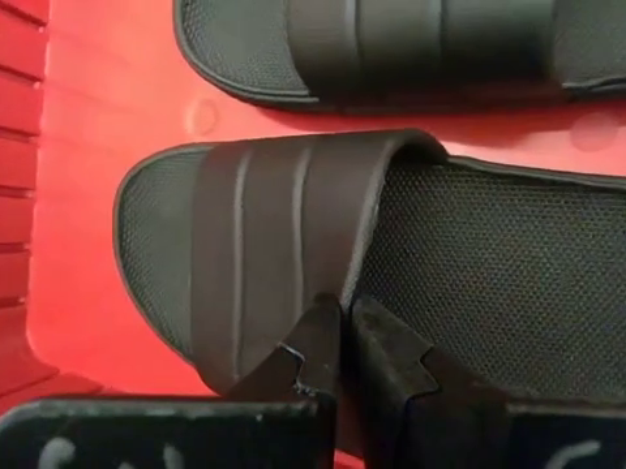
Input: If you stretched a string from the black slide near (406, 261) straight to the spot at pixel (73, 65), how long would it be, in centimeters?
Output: 21.9 centimeters
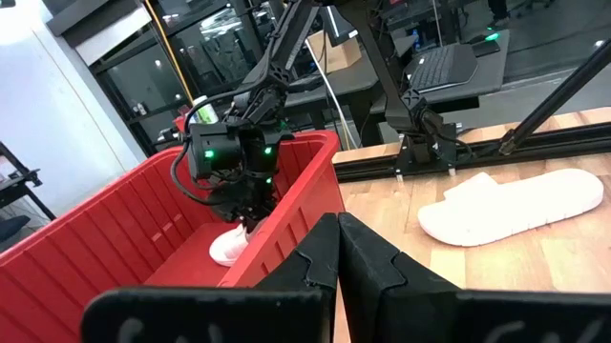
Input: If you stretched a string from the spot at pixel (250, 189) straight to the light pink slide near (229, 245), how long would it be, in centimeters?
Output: 17.0 centimeters
